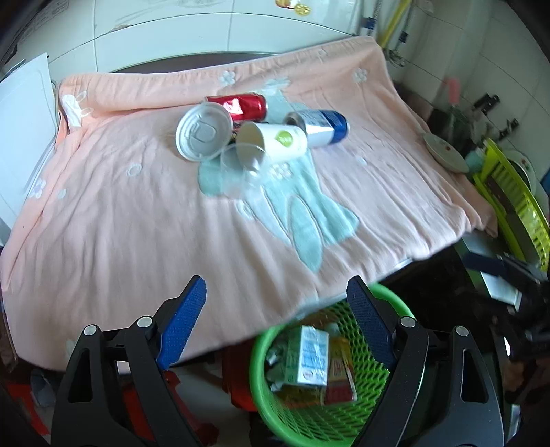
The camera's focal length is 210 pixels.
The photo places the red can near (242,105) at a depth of 32 cm.
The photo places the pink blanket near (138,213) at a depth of 22 cm.
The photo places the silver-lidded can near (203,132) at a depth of 29 cm.
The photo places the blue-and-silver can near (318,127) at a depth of 31 cm.
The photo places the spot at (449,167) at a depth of 45 cm.
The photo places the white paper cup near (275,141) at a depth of 25 cm.
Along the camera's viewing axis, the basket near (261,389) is 19 cm out.
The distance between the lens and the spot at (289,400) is 31 cm.
